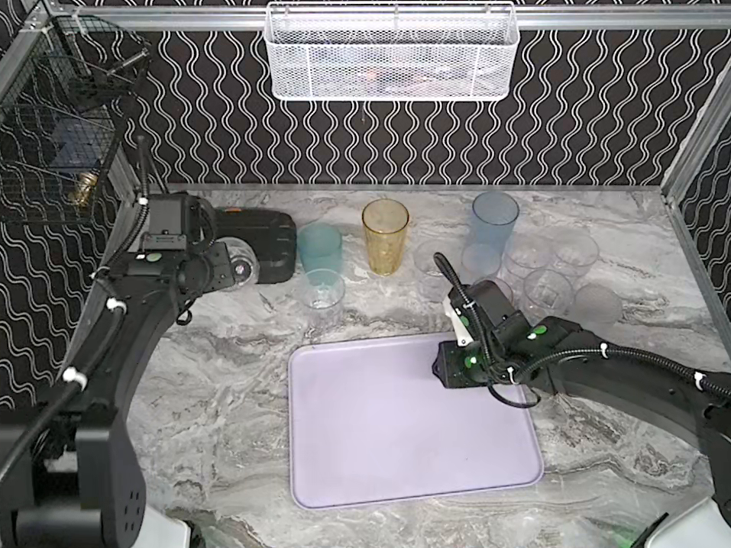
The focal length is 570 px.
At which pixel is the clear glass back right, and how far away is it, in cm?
(575, 249), 107.0 cm
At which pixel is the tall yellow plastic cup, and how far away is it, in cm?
(386, 230), 97.5 cm
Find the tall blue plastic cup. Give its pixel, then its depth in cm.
(494, 214), 99.4 cm
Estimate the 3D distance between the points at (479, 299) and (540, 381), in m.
0.12
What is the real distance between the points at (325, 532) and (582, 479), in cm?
38.8
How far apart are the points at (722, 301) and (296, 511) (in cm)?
87.7
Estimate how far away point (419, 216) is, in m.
1.18
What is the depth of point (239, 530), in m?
0.81
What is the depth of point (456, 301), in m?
0.73
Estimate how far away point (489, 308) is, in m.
0.69
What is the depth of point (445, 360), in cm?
78.7
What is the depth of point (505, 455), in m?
0.87
